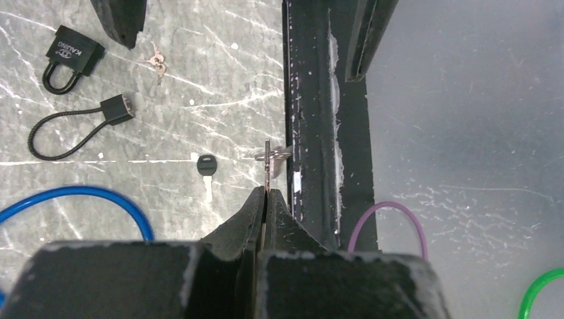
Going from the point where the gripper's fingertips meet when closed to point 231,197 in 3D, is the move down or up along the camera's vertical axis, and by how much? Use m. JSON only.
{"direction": "down", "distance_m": 0.033}

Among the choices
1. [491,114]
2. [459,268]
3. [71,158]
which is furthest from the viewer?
[491,114]

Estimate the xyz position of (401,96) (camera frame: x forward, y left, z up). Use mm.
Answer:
(444, -186, 100)

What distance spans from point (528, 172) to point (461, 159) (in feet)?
0.385

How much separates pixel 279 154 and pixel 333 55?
0.179 metres

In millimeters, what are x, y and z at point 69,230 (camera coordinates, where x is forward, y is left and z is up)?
(373, 278, -91)

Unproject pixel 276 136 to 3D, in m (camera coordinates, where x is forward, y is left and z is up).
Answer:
(0.419, 0.007, 0.036)

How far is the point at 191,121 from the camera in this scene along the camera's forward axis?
408 millimetres

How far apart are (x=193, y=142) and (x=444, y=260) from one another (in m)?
0.404

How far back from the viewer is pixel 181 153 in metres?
0.401

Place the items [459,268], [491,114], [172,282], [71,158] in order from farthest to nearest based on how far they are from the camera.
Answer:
[491,114]
[459,268]
[71,158]
[172,282]

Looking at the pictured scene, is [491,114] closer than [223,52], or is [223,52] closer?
[223,52]

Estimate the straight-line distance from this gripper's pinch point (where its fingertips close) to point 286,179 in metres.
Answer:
0.264

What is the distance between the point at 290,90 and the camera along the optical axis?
1.410ft

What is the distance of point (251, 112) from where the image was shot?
41.9cm

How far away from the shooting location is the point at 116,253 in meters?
0.034

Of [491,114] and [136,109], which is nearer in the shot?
[136,109]

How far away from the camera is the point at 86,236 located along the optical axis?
0.374 m

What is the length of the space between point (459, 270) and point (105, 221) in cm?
50.5

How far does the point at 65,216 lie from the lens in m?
0.375

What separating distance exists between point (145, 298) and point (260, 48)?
44.3 cm

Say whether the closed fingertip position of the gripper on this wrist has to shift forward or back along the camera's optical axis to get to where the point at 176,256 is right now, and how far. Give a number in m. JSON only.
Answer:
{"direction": "back", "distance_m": 0.115}

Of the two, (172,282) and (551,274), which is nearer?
(172,282)

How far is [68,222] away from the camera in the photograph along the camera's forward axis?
0.374 meters

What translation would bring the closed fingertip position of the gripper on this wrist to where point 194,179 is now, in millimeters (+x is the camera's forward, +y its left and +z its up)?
(249, 114, -7)

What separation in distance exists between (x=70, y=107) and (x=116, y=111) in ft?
0.241

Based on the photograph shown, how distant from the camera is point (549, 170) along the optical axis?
18.05 inches
